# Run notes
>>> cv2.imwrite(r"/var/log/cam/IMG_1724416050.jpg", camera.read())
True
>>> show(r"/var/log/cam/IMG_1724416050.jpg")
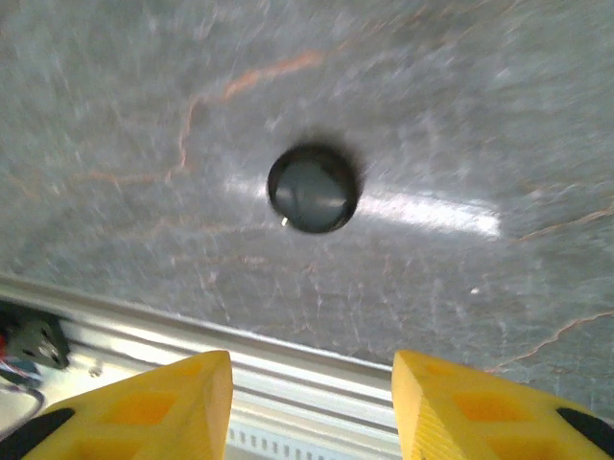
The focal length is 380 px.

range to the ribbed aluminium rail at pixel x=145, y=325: 314 millimetres
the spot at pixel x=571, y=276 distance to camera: 193 millimetres
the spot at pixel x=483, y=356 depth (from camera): 233 millimetres
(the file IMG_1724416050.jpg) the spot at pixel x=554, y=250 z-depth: 189 millimetres
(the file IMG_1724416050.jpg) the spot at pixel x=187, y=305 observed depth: 287 millimetres
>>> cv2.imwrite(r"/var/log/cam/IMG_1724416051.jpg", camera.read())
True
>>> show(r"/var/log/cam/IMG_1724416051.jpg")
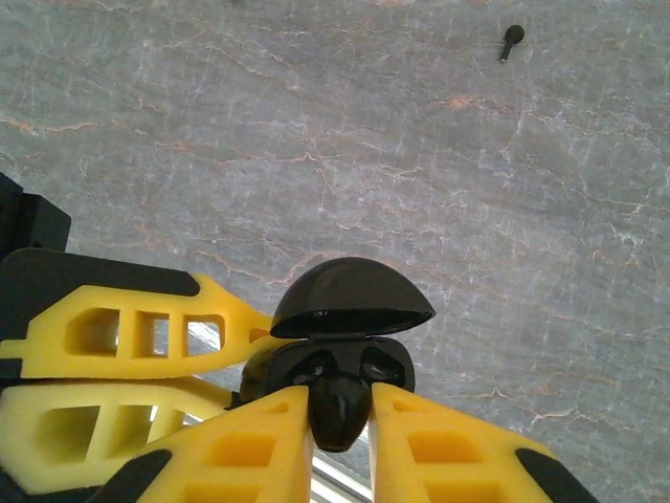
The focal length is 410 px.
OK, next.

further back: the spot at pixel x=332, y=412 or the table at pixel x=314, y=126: The table at pixel x=314, y=126
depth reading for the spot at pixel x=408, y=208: 391 millimetres
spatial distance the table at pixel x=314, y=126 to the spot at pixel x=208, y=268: 172 millimetres
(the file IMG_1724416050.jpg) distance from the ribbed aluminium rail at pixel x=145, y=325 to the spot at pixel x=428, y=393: 298 millimetres
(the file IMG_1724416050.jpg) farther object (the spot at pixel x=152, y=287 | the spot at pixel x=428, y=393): The spot at pixel x=152, y=287
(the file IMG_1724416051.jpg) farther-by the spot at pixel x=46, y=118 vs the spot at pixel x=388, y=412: 328 millimetres
